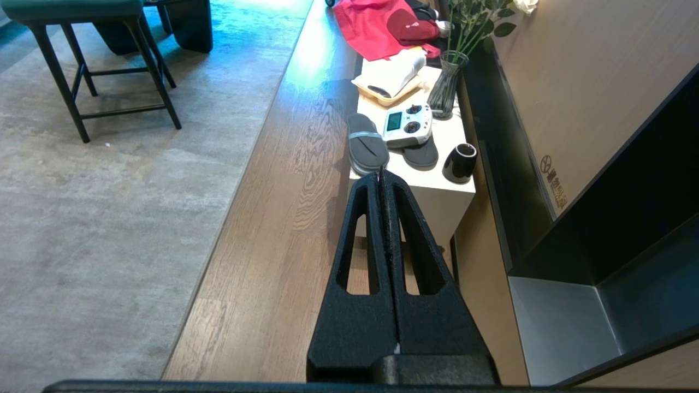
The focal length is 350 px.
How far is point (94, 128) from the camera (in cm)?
166.3
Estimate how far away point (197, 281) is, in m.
1.212
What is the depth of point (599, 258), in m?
0.864
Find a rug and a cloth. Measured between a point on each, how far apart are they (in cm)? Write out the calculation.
Rug: pixel (115, 202), depth ~ 139.9 cm
Cloth: pixel (413, 31), depth ~ 156.9 cm
Offset in the image plane ~ 144.3 cm
Depth offset = 156.9 - 139.9 = 17.0 cm
Straight-line distance = sqrt(offset in the image plane**2 + depth offset**2) = sqrt(144.3**2 + 17.0**2) = 145.3 cm
